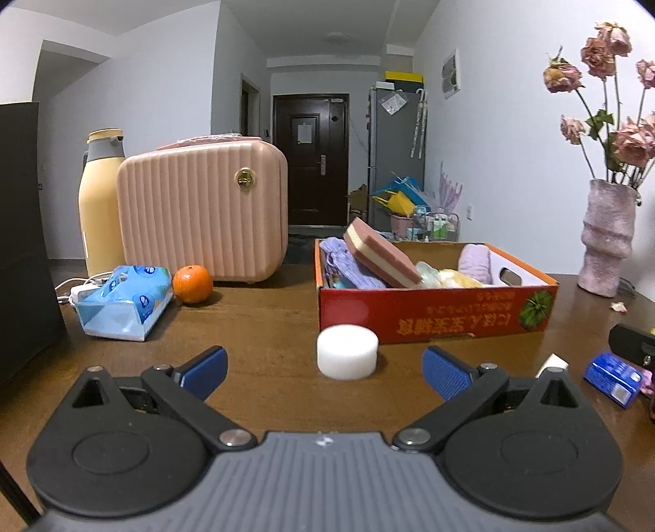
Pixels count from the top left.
Pixel [285, 19] is farther from the camera than the white foam cylinder @ [347, 357] by 7.4 feet.
The red box @ [434, 312] lies at roughly 1.1 feet from the camera.
Out of the tissue pack @ [125, 303] and pixel [75, 181], the one further from the camera is pixel [75, 181].
